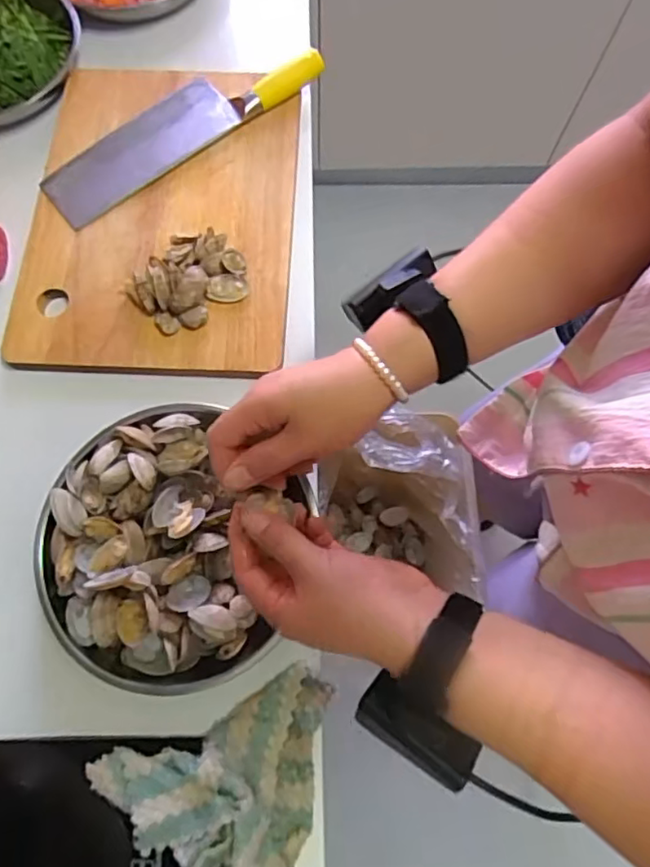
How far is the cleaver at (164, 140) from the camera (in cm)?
62.3
